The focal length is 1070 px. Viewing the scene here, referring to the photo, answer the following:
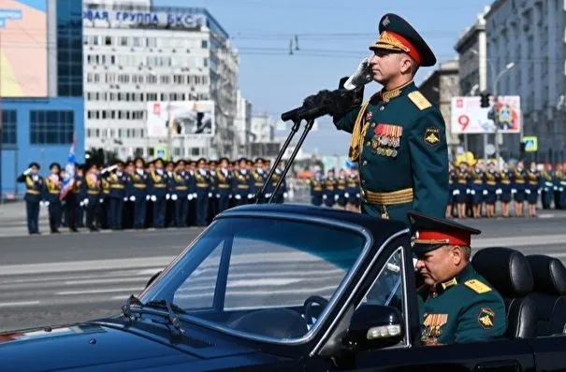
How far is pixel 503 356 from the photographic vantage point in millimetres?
4070

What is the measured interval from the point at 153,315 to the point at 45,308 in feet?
25.8

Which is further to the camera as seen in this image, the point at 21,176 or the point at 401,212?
the point at 21,176

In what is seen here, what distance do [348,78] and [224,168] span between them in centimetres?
2393

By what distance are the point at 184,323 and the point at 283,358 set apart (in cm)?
61

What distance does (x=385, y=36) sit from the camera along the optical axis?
535 centimetres

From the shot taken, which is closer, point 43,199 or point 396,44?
point 396,44

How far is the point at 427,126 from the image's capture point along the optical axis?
534cm

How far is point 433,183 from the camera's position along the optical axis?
5.21m

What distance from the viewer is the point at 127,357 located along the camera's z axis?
371cm

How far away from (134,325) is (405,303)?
3.55ft

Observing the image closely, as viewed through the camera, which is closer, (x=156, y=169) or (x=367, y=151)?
(x=367, y=151)

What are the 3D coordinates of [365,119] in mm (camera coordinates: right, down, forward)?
(433, -352, 5652)

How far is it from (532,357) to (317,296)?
86 cm

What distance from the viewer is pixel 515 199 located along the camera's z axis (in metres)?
35.2

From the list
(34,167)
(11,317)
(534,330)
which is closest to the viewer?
(534,330)

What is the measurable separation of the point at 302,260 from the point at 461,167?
1191 inches

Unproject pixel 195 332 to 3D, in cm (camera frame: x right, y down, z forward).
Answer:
(-33, 56, 408)

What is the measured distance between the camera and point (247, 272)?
175 inches

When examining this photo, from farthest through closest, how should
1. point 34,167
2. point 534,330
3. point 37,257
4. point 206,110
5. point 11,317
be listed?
point 206,110
point 34,167
point 37,257
point 11,317
point 534,330

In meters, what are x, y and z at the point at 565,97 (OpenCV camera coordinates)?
(18.40, -5.76, 69.94)

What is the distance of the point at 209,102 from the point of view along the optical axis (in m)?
71.1

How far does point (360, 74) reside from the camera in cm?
568
